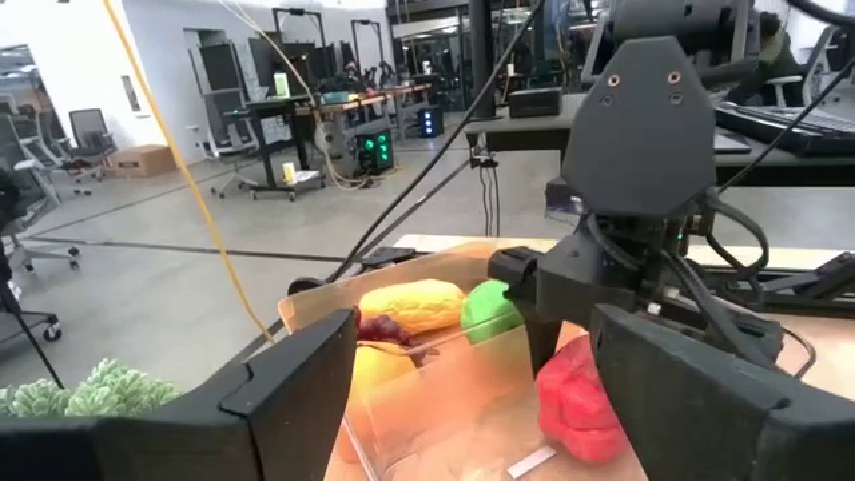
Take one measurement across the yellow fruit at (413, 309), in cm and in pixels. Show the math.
True size ~ 5.2 cm
Endpoints: (409, 283), (417, 332)
Apparent size = sqrt((417 - 409)**2 + (332 - 283)**2) = 50 px
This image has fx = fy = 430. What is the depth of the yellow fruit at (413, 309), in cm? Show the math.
Distance from the camera = focal length * true size / apparent size = 430 * 5.2 / 50 = 44.7 cm
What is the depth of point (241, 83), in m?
4.452
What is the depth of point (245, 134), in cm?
462.3
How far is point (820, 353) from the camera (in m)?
0.377
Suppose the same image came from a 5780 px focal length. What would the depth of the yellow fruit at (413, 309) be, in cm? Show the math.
Distance from the camera = focal length * true size / apparent size = 5780 * 5.2 / 50 = 601.1 cm
